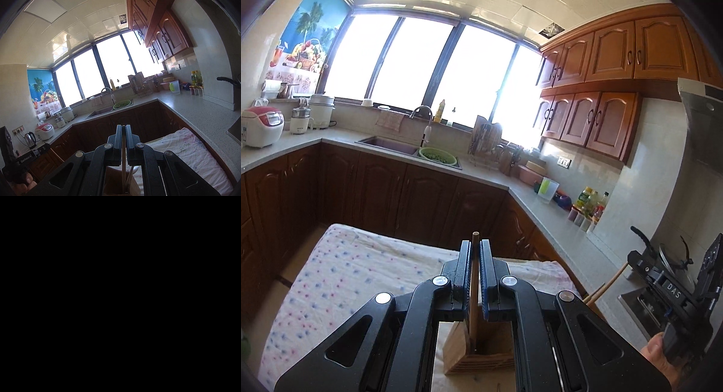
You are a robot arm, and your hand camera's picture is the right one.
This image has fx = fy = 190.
From the camera, how far is the wooden utensil holder at 479,356 (m)?
Answer:
about 0.17m
Could you estimate how far the flower-print cloth at 356,271 is from the camera (m)?
Answer:
about 0.33m
dist the flower-print cloth at 356,271 to the surface at 546,81 (m)?
Answer:
about 1.83m
For this image, determine the depth of the surface at 530,105. Report lengths in m.
Answer:
about 1.76m
distance from camera to the surface at 529,292 (m)?
Answer:
about 0.07m
What depth does the camera see the surface at 437,66 at (m)?
Answer:
about 1.49m
I want to know how far the surface at 548,124 is from the camera. Report lengths in m.
Answer:
about 1.42m
Let me check the distance from the wooden utensil holder at 479,356 to the surface at 437,66. Report lengths in m.
Answer:
about 2.03m
